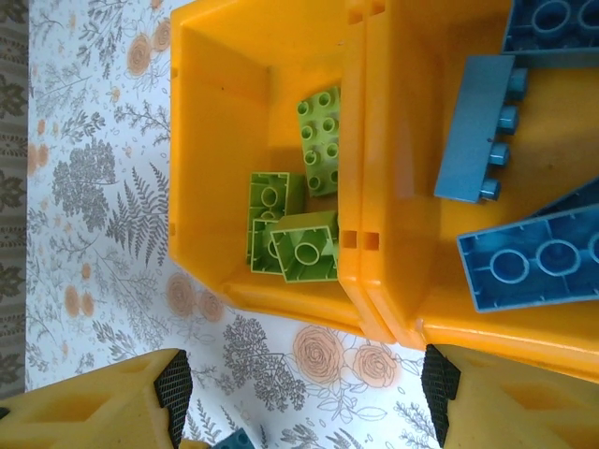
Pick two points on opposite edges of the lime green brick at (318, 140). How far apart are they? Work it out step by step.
Actual size ≈ 6.3 cm
Opposite edges: (318, 94), (318, 195)
Size in the image = 195 - 94 = 101 px
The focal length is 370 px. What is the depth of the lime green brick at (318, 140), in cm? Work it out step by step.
Depth = focal length * actual size / size in the image = 370 * 6.3 / 101 = 23.1 cm
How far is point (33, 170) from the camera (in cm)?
51.0
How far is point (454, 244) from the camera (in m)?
0.193
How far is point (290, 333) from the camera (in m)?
0.260
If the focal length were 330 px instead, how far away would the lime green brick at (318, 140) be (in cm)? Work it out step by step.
Depth = focal length * actual size / size in the image = 330 * 6.3 / 101 = 20.6 cm
